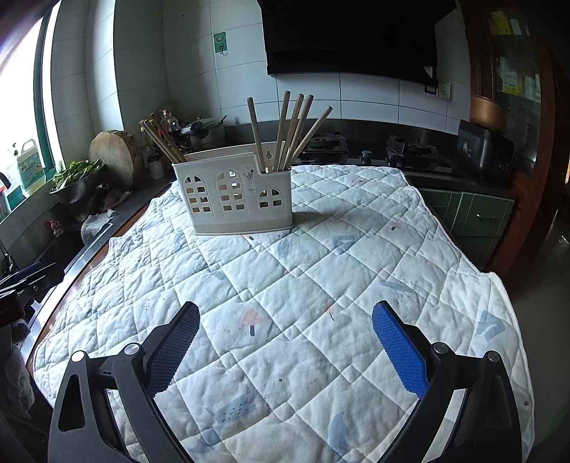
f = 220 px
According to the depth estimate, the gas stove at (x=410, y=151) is 30.3 inches from the camera.
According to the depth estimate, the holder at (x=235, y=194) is 13.6 inches from the camera.
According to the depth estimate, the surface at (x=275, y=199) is 13.9 inches from the camera.
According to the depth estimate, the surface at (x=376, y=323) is 4.2 inches from the camera.
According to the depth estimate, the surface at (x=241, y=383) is 7.1 inches from the camera.
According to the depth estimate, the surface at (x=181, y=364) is 7.7 inches from the camera.
